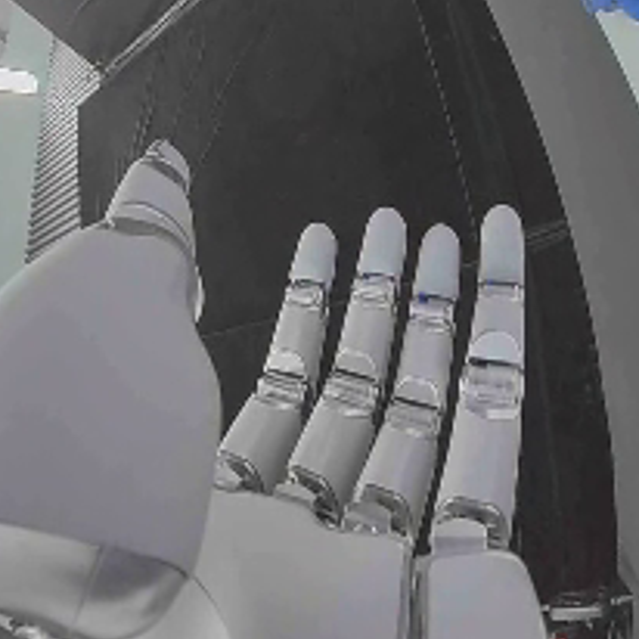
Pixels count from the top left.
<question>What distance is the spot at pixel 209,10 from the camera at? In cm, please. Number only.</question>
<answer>93.4</answer>
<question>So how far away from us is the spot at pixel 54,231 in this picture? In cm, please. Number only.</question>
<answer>115.6</answer>
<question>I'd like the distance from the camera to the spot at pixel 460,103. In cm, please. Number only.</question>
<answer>71.6</answer>
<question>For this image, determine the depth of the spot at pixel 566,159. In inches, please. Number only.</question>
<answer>14.5</answer>
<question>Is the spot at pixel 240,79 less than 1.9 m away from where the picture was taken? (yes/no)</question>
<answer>yes</answer>
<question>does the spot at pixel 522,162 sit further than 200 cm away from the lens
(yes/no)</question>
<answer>no</answer>
